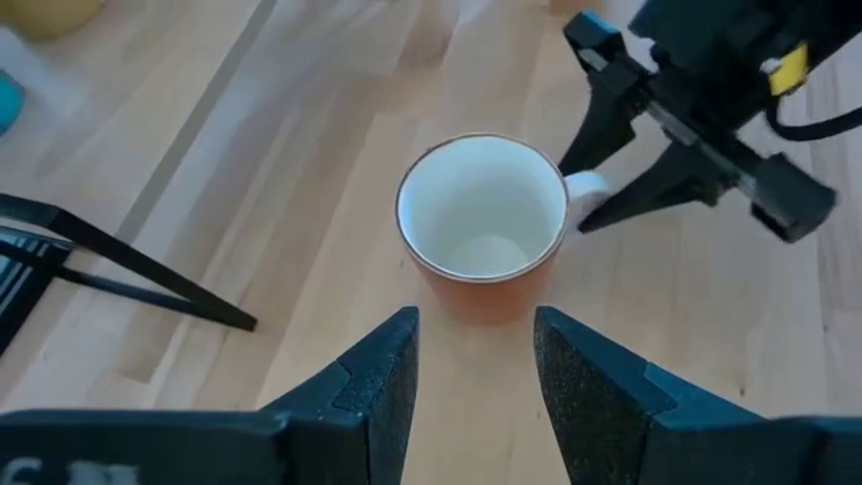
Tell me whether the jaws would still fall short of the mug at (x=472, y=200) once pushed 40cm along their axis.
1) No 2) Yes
1) No

